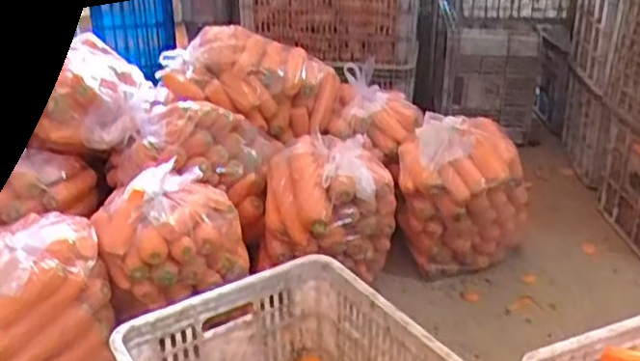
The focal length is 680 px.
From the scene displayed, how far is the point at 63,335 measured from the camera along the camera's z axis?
111.3cm

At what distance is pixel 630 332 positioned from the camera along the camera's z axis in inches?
34.72

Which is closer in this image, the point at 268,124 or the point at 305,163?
the point at 305,163

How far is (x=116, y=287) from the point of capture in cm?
117.9

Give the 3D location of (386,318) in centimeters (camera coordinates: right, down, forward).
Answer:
(9.4, 19.2, 95.0)

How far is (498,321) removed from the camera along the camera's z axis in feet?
4.578

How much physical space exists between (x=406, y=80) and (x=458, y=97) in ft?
0.838

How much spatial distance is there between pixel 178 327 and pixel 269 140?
0.685 metres

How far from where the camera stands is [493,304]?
1.437 metres

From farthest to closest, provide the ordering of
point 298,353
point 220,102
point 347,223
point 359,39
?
point 359,39 > point 220,102 > point 347,223 > point 298,353

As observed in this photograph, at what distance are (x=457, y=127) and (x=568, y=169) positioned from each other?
832 millimetres

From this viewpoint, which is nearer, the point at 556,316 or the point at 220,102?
the point at 556,316

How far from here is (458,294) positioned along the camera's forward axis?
1480mm

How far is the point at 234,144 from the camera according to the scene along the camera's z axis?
4.957 ft

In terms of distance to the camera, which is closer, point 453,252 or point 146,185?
point 146,185

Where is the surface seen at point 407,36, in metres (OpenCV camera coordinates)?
(0.306, -0.506, 2.383)

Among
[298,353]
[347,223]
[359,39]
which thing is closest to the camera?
[298,353]

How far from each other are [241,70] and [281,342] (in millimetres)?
750

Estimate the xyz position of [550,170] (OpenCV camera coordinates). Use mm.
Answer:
(741, -32, 2179)

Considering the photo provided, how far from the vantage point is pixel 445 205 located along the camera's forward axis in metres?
1.426

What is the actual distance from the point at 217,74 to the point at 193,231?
531mm

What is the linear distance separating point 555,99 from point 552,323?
4.747 ft

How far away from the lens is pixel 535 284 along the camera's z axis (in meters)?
1.482
